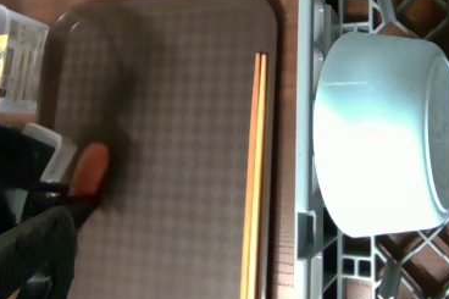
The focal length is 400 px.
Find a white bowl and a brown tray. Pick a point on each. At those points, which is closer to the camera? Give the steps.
White bowl: pixel (388, 123), depth ≈ 17.9 cm
Brown tray: pixel (149, 68), depth ≈ 43.7 cm
Compare the depths: 17.9 < 43.7
Closer to the camera: white bowl
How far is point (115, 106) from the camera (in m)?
0.446
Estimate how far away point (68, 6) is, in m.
0.494
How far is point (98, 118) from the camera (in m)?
0.451
